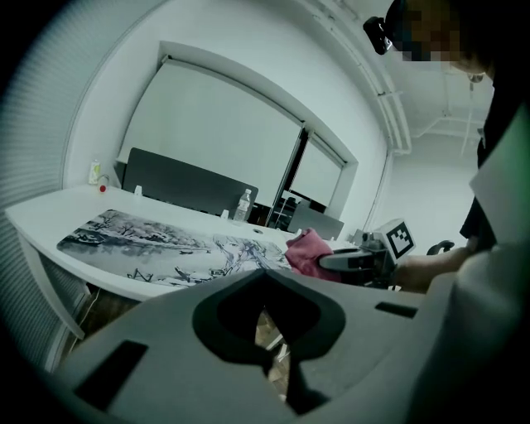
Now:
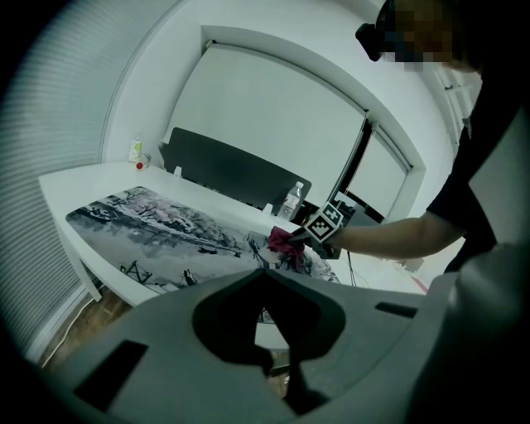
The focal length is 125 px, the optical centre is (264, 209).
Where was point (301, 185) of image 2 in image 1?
[249, 191]
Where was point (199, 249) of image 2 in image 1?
[180, 252]
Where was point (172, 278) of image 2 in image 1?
[168, 274]
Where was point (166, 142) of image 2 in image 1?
[124, 161]
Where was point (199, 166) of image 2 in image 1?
[159, 183]
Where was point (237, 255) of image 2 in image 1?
[208, 252]
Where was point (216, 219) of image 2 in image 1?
[184, 229]
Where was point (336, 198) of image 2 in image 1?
[283, 196]
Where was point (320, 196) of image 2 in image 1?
[267, 197]
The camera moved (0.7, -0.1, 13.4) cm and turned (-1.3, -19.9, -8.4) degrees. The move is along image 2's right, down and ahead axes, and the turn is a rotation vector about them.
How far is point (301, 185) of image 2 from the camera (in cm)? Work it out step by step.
Match in image 1: (249, 191)
Lens distortion: small
With the camera's turn undone = (249, 191) rotated by (1.3, 19.9, 8.4) degrees = (296, 189)
Shift in x = 296 - 301 = -5 px, too small to triangulate
Depth ≈ 57.6 cm
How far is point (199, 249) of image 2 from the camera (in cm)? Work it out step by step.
Match in image 1: (180, 252)
Lens distortion: too large to triangulate
Depth ≈ 26.8 cm
